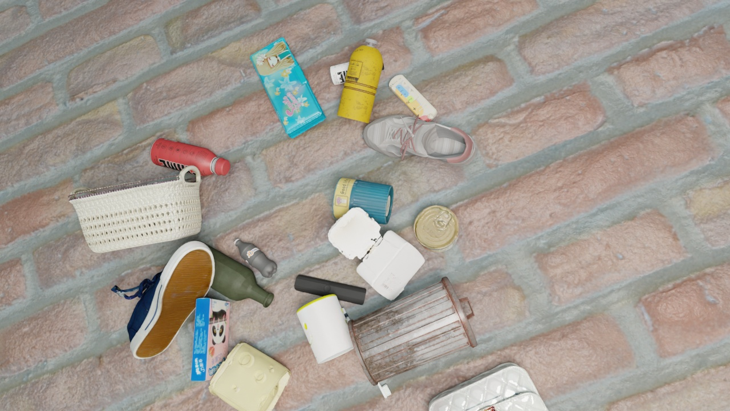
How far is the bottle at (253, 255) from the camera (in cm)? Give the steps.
Edge pixels: (234, 239), (274, 273)
Actual size ≈ 10.7 cm
Size in the image = √((274 − 234)² + (273 − 239)²) = 52 px
Focal length ≈ 520 px
Distance from the camera = focal length × actual size ÷ size in the image = 520 × 10.7 ÷ 52 = 107.0 cm
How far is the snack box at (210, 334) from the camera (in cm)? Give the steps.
Edge pixels: (213, 298), (208, 380)
Actual size ≈ 16.0 cm
Size in the image = √((213 − 208)² + (380 − 298)²) = 82 px
Distance from the camera = focal length × actual size ÷ size in the image = 520 × 16.0 ÷ 82 = 101.5 cm
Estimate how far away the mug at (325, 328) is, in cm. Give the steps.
Edge pixels: (315, 299), (339, 356)
Actual size ≈ 11.7 cm
Size in the image = √((339 − 315)² + (356 − 299)²) = 62 px
Distance from the camera = focal length × actual size ÷ size in the image = 520 × 11.7 ÷ 62 = 98.1 cm
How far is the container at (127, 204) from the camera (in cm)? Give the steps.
Edge pixels: (80, 226), (200, 199)
Actual size ≈ 25.3 cm
Size in the image = √((200 − 80)² + (226 − 199)²) = 123 px
Distance from the camera = focal length × actual size ÷ size in the image = 520 × 25.3 ÷ 123 = 107.0 cm
